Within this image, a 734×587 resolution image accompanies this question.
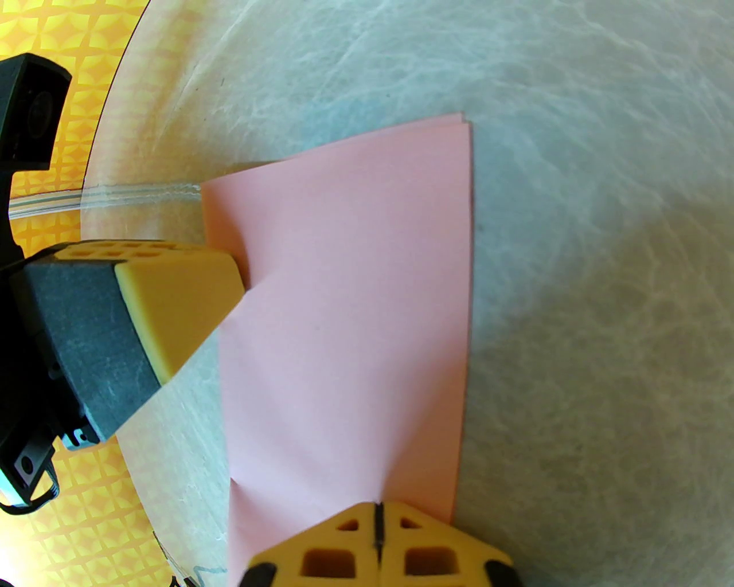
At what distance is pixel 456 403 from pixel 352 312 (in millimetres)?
30

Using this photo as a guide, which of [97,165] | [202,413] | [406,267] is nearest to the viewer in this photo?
[406,267]

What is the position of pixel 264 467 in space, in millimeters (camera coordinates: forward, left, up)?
(126, 39, -54)

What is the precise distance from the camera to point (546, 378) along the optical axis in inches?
2.32

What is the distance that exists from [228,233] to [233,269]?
16mm

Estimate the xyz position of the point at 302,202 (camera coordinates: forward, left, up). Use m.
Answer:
(0.092, 0.018, 0.028)

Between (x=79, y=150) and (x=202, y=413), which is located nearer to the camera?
(x=202, y=413)

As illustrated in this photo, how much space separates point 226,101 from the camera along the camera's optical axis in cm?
11.4

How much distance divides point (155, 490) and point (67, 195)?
634 millimetres

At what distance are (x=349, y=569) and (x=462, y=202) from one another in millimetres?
78

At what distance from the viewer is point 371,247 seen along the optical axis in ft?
0.261

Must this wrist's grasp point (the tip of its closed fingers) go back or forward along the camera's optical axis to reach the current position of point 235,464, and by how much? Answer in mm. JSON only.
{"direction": "forward", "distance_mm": 54}

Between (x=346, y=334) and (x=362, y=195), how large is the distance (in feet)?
0.103

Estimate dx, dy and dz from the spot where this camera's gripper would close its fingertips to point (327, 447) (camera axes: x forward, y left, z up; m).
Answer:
(0.009, 0.015, 0.014)

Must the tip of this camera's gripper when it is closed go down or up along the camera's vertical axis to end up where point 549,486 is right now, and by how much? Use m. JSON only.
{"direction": "up", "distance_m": 0.017}

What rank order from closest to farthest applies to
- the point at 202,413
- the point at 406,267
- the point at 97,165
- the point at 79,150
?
1. the point at 406,267
2. the point at 202,413
3. the point at 97,165
4. the point at 79,150

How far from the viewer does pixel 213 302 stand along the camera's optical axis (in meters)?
0.103

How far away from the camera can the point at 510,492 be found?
0.066m

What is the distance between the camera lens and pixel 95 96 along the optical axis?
1.169ft

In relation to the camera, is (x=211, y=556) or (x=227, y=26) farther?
(x=211, y=556)

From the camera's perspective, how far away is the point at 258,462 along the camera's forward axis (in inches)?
5.05

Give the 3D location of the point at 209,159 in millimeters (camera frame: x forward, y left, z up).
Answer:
(126, 63, 60)

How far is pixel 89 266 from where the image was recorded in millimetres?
76

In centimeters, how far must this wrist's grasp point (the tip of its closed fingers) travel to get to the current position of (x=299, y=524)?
4.5

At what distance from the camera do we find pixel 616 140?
1.73 inches

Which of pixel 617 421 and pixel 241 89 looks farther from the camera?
pixel 241 89

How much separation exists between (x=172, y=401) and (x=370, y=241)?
7.30 inches
